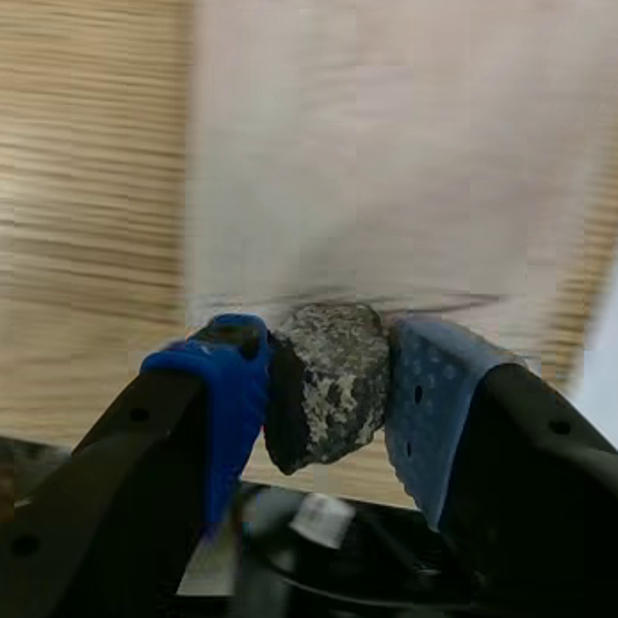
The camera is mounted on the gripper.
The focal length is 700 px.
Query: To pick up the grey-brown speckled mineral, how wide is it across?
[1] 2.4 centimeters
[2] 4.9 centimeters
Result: 1
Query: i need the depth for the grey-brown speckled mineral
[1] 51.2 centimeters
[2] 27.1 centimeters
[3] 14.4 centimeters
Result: 3
